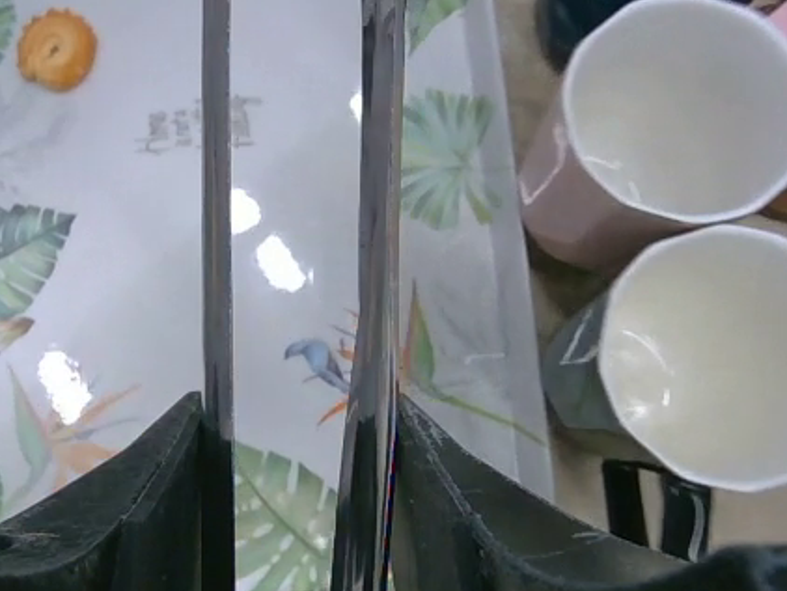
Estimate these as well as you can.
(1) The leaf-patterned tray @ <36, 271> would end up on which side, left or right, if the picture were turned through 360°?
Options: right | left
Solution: left
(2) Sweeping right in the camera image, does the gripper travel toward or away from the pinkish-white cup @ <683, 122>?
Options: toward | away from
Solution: toward
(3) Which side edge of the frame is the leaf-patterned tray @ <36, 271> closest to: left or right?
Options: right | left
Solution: left
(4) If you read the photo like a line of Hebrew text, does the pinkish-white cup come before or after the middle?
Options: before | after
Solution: before
